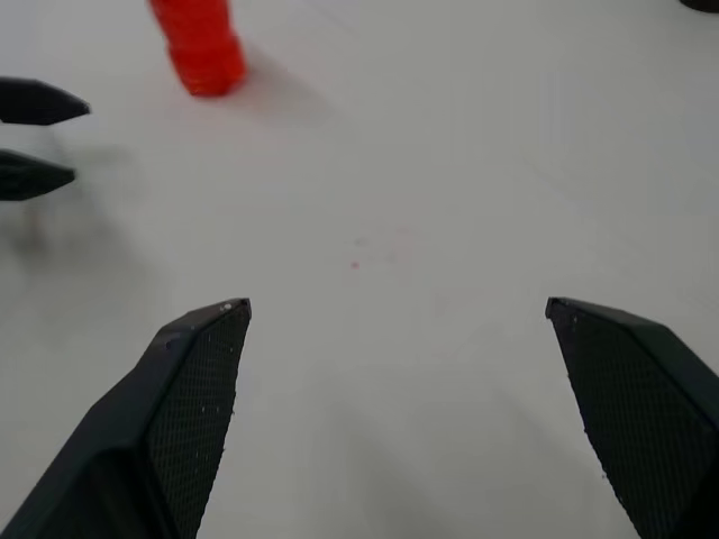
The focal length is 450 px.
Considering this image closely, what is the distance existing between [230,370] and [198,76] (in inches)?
13.48

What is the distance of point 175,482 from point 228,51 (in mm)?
378

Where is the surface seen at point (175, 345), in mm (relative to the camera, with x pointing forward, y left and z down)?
(72, 29, 13)

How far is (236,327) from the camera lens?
0.09 metres

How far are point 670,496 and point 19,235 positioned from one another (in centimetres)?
36.0

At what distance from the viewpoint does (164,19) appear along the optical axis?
1.071ft

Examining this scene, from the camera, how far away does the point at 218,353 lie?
0.272 feet

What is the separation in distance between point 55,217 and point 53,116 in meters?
0.07

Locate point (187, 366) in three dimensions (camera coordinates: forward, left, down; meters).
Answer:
(0.069, 0.026, 0.015)

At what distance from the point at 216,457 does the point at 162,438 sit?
22mm

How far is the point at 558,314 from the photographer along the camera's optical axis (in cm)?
9.9

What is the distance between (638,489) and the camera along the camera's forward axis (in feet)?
0.23

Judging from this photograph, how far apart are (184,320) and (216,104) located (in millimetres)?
338

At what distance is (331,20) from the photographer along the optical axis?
441 mm

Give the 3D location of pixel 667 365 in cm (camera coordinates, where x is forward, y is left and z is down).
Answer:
(6.7, -4.8, 1.5)

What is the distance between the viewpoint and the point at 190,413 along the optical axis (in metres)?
0.07

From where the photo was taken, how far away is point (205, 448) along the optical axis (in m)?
0.07

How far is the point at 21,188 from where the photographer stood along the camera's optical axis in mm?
280
